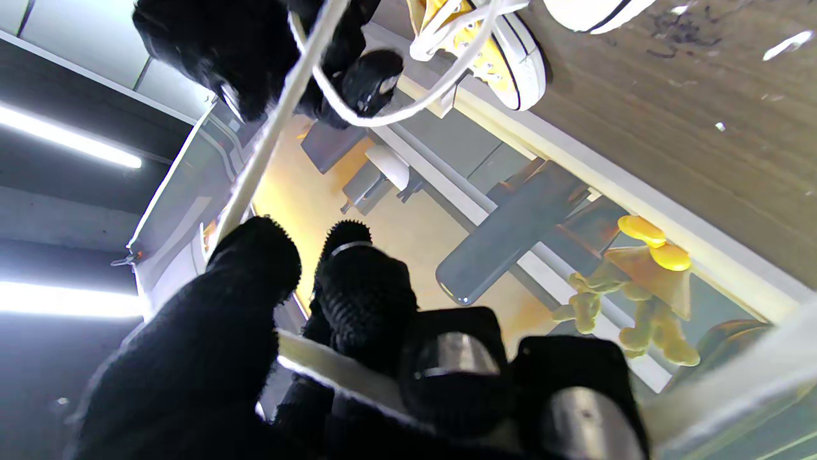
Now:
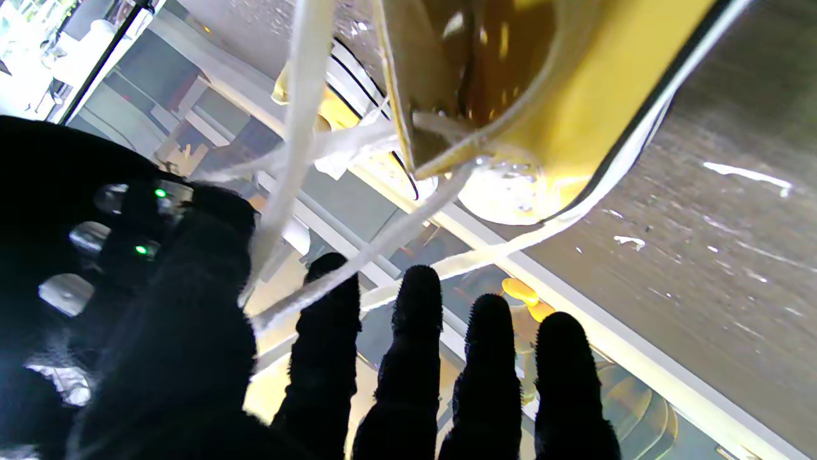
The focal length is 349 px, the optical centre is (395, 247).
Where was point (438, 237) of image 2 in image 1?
[544, 171]
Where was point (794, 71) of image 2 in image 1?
out of view
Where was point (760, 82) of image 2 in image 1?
out of view
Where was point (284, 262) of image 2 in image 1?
[382, 199]
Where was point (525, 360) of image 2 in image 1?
[636, 308]
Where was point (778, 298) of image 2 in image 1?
out of view
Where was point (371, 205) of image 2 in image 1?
[474, 141]
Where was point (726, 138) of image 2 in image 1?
out of view
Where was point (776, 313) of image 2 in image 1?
out of view
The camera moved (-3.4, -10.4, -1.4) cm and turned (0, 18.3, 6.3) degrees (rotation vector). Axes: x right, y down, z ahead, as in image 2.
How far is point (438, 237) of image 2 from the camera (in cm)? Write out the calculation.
Match in image 1: (544, 171)
Lens distortion: small
Without the rotation = (544, 171) rotated by (0, -18.3, -6.3) degrees = (416, 168)
Shift in y = 168 - 237 = -69 px
Pixels from centre = 168 - 247 = -79 px
Depth = (focal length * move down - pixels from centre * move ahead) / shift = (349 * (-10.4) - (-79) * (-1.4)) / (-69) = (-3629.6 - 110.6) / (-69) = -3740.2 / (-69) = 54.2 cm
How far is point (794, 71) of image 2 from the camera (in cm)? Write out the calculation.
Match in image 1: out of view, so can't triangulate
Depth by eye ≈ 7.8 cm
